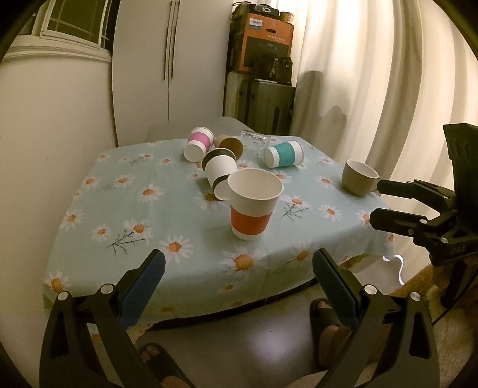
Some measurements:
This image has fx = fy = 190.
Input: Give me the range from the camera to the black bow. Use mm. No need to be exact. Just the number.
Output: no black bow visible
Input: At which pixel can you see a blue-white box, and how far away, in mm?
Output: not in frame
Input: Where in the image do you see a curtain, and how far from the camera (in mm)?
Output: (373, 89), 644 mm
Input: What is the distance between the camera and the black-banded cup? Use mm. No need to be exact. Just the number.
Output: 329
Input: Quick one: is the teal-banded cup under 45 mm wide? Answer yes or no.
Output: no
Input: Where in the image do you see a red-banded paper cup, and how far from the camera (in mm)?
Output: (252, 206), 223 mm
